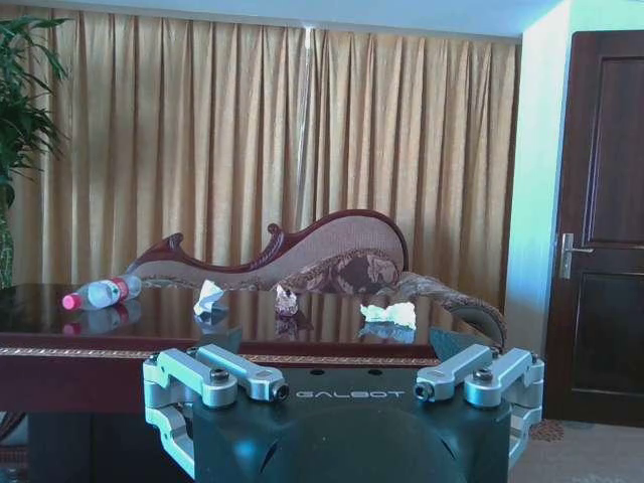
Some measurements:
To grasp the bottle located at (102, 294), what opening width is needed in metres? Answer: Approx. 0.061 m
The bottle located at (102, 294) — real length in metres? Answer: Approx. 0.191 m
